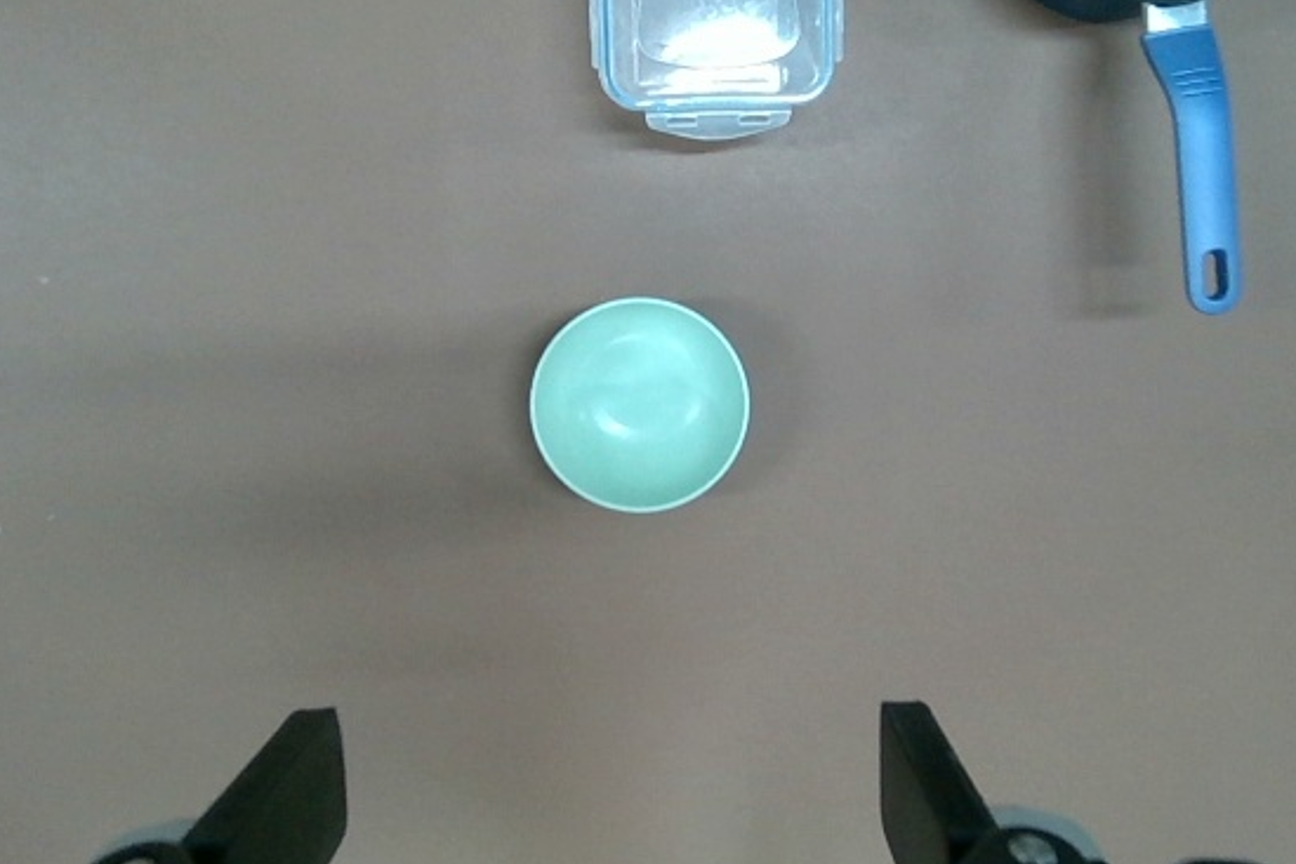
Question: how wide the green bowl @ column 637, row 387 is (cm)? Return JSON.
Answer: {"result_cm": 13.6}

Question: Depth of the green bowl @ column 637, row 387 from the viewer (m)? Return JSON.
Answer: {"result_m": 0.593}

